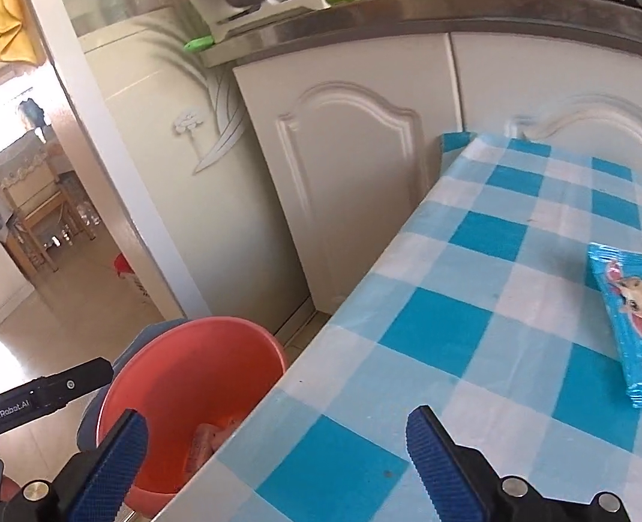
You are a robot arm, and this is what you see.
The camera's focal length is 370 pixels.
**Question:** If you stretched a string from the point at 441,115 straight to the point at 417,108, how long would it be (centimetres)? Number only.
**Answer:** 3.6

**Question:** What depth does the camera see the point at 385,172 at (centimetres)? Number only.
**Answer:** 59.2

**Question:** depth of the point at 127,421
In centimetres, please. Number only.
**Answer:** 8.8

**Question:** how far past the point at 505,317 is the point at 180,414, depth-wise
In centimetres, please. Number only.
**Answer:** 21.1

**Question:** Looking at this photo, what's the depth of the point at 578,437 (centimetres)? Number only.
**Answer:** 13.9

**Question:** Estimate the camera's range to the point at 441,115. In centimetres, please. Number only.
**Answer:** 47.3

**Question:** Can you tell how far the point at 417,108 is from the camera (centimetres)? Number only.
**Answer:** 48.7

